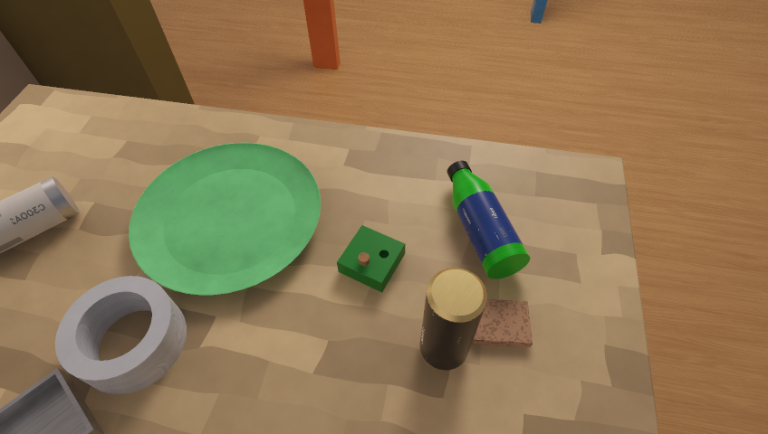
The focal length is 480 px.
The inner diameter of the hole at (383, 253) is 1.2 centimetres.
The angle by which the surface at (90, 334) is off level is 90°.
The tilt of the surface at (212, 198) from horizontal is 0°.
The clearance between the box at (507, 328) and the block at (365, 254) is 9.7 centimetres.
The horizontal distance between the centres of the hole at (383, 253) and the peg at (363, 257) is 2.5 centimetres.
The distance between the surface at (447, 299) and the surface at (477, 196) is 20.3 centimetres.
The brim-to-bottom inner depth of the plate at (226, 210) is 1.6 centimetres.
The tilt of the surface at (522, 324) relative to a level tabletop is 0°.
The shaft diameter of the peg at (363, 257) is 1.3 centimetres.
